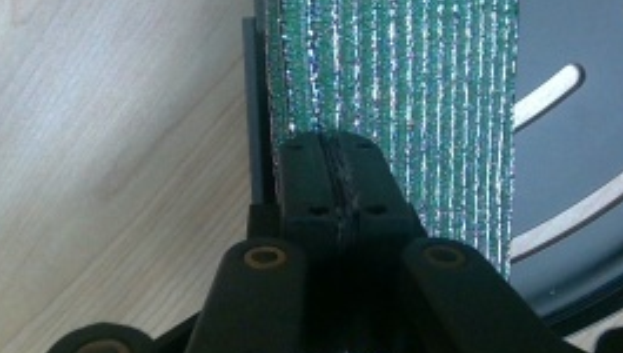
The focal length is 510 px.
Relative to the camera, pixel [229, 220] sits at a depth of 17.4 centimetres.
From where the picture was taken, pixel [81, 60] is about 16.1 centimetres away.
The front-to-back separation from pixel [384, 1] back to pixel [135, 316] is 6.2 centimetres.
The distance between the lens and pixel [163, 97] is 16.5 centimetres.
